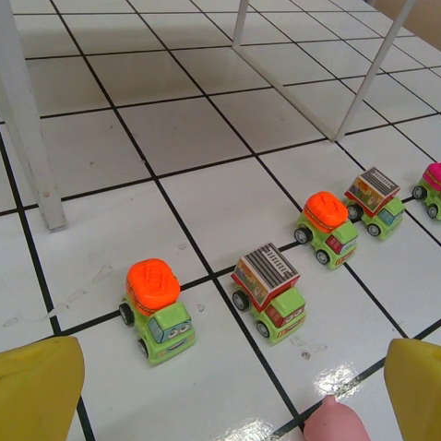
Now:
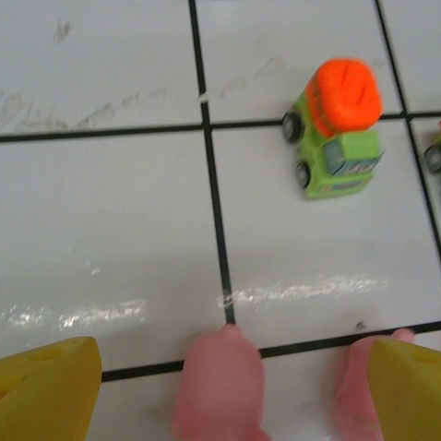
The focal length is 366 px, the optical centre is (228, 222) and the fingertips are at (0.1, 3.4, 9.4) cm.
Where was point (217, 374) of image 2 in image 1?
out of view
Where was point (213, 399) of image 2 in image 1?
out of view
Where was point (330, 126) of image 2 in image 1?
[146, 310]
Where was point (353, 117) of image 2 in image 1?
[159, 299]
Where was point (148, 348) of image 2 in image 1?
out of view
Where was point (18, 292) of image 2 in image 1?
out of view
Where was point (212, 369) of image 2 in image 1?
out of view
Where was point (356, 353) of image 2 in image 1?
out of view
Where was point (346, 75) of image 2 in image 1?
[146, 271]
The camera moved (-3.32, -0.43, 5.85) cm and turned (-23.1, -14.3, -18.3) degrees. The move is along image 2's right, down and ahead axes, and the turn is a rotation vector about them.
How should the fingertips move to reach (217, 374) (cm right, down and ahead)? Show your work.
Match in image 1: out of view, so can't triangulate
Estimated depth ≈ 12.4 cm
Right of the camera = (x - centre x) · depth / focal length = (217 - 228) · 12.4 / 366 = -0.4 cm
Down from the camera = (y - centre y) · depth / focal length = (374 - 222) · 12.4 / 366 = 5.1 cm
Offset = (right, down, depth) - fingertips = (-0.4, 5.1, 12.4) - (0.1, 3.4, 9.4) = (-0.5, 1.7, 3.0) cm
Between the fingers? no
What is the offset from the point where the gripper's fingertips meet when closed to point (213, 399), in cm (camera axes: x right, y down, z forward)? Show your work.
Match in image 1: out of view, so can't triangulate
Estimated depth ≈ 12.1 cm
Right of the camera = (x - centre x) · depth / focal length = (213 - 228) · 12.1 / 366 = -0.5 cm
Down from the camera = (y - centre y) · depth / focal length = (399 - 222) · 12.1 / 366 = 5.9 cm
Offset = (right, down, depth) - fingertips = (-0.5, 5.9, 12.1) - (0.1, 3.4, 9.4) = (-0.6, 2.5, 2.7) cm
Between the fingers? no
